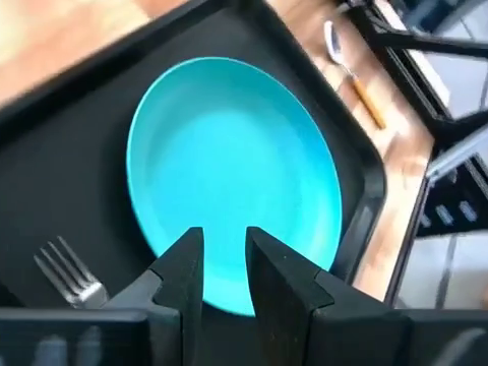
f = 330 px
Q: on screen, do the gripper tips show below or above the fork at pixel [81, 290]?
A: Above
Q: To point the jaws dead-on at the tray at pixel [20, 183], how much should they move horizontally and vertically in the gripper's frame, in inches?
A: Left: 5.6 inches and down: 1.0 inches
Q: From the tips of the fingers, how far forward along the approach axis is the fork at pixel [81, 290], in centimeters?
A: Approx. 10.5 centimeters
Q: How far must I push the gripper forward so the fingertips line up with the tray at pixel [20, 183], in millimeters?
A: Approx. 133 millimeters
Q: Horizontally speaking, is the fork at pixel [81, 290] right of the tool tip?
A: No
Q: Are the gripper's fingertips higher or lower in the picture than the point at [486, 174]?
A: Lower
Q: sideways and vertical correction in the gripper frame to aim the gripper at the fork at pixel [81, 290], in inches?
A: Left: 3.8 inches and down: 3.9 inches
